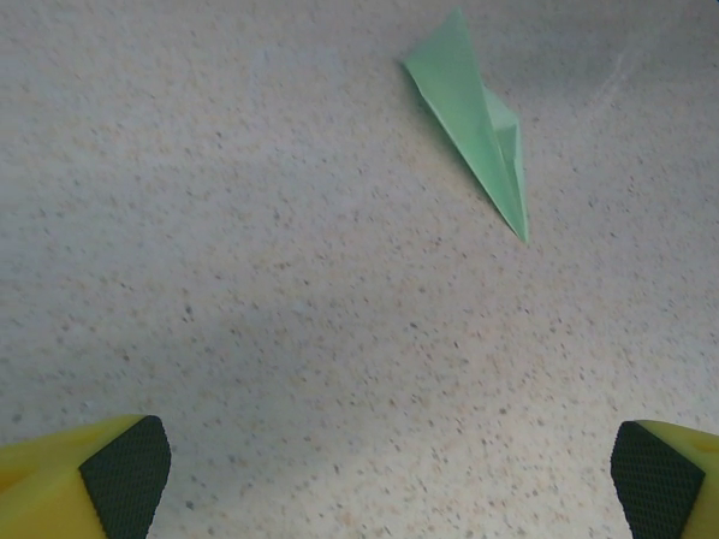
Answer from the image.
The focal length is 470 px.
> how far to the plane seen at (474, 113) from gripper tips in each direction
That's 2.5 inches right, 0.6 inches up and 12.5 inches forward.
